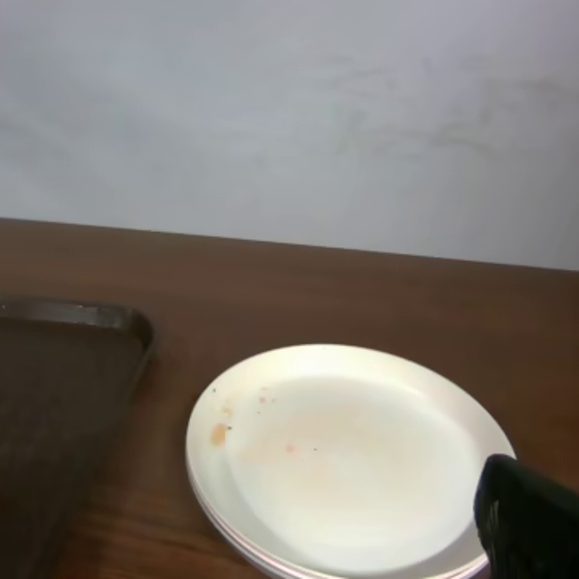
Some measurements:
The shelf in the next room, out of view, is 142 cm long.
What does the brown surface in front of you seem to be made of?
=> Wood, or something wood-like
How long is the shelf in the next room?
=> 142 cm
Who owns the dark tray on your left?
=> I can't tell from the photo who owns it.
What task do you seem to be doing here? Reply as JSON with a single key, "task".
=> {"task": "handling or clearing used plates"}
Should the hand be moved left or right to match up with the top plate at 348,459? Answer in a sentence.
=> With the gripper as reference, the top plate at 348,459 sits to the right.
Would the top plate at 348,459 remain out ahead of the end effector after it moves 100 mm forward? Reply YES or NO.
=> YES.
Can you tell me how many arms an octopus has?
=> An octopus has eight arms.
